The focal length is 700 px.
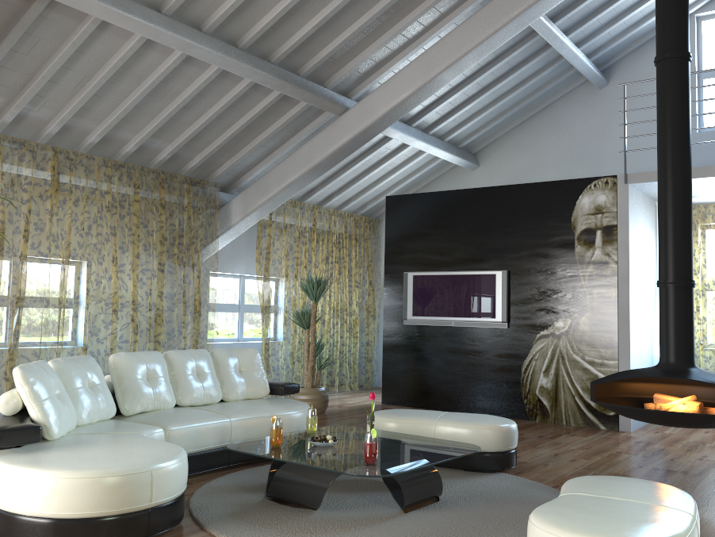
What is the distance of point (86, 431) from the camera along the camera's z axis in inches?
160

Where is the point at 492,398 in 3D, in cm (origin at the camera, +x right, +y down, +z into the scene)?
(151, 145, 793)

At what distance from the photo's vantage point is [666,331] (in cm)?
494

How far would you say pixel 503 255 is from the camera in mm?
7963

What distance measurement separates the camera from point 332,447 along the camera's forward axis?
4204mm

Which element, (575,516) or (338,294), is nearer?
(575,516)

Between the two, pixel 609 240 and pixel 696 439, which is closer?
pixel 696 439

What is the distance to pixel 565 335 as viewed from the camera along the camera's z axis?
7.51 m

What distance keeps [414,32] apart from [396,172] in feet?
9.54

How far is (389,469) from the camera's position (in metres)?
3.67

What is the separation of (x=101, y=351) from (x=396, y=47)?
22.9ft

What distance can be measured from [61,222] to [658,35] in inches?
366

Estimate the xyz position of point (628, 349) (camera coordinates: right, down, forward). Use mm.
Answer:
(2721, 812, 7136)

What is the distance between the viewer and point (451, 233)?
835 cm

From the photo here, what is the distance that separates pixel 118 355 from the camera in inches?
189

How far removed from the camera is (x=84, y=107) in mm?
6255

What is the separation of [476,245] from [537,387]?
5.65ft

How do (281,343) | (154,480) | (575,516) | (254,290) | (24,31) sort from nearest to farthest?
(575,516) → (154,480) → (24,31) → (254,290) → (281,343)

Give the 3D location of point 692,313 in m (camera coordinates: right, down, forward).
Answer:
(2.32, 0.31, 4.92)

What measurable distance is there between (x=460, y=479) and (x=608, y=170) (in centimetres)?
562

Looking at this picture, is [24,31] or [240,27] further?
[240,27]

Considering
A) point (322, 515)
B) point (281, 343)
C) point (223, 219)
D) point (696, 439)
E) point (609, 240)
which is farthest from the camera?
point (281, 343)

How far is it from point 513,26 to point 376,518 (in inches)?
184
